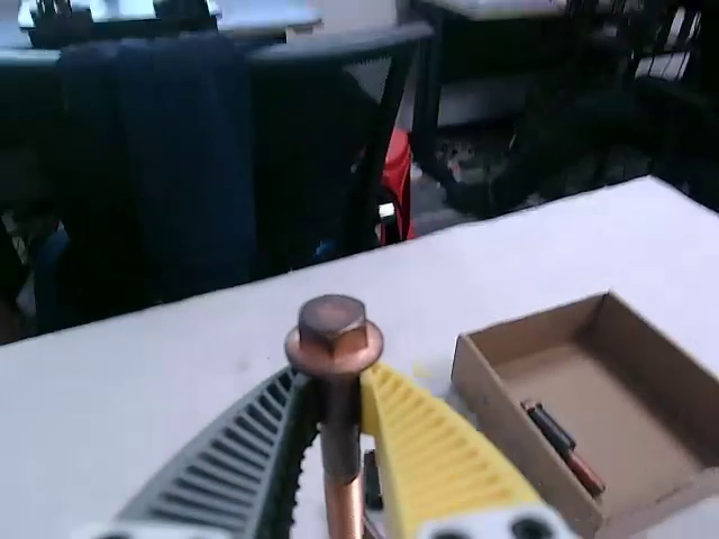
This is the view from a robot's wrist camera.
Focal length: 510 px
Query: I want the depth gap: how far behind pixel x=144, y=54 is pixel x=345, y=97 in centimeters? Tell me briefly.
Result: My estimate is 18.8 centimetres.
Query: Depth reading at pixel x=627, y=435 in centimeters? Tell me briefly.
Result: About 42.7 centimetres from the camera.
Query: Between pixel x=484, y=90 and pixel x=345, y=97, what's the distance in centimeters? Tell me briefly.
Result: Estimated: 192.6 centimetres.
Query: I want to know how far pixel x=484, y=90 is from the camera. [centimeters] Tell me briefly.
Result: Roughly 244.3 centimetres.
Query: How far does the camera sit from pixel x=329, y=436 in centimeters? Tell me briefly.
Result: It's roughly 12.8 centimetres from the lens.
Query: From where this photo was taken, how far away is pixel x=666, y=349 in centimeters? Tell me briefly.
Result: Somewhere near 44.4 centimetres.
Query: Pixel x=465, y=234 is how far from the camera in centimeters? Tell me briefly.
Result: Roughly 65.3 centimetres.
